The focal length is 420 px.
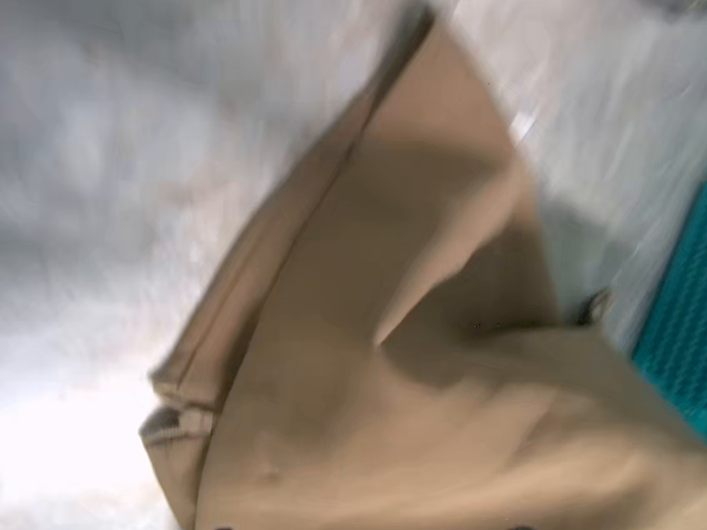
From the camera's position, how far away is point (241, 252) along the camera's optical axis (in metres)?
0.161

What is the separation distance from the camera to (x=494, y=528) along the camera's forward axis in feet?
0.611

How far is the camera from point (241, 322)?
16.7 centimetres

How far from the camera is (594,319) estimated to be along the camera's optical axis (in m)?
0.375

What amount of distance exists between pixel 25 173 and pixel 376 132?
0.119 m

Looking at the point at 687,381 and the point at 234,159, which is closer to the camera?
the point at 234,159

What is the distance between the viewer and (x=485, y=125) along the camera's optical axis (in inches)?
8.30

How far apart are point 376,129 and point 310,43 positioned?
0.128 ft

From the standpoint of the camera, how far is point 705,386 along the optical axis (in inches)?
15.92

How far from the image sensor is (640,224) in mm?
398

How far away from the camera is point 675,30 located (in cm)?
34.1

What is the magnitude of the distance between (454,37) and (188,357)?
169mm

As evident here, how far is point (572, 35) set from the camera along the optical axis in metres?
0.255

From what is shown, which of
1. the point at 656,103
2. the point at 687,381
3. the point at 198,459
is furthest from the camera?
the point at 687,381

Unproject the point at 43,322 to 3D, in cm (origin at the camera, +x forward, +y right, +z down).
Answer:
(13.0, -9.2, 1.6)

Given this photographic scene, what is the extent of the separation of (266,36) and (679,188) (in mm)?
481

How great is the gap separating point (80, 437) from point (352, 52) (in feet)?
0.533

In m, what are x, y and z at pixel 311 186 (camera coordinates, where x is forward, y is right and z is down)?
(0.171, -0.016, -0.028)

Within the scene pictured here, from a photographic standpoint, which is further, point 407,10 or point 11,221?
point 407,10

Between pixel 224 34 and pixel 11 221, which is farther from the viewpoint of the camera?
pixel 224 34

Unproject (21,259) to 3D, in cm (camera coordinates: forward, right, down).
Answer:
(12.4, -9.3, -0.1)

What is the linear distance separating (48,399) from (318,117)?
128 mm

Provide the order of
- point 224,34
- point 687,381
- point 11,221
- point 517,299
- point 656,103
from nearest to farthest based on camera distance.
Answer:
point 11,221 < point 224,34 < point 517,299 < point 656,103 < point 687,381
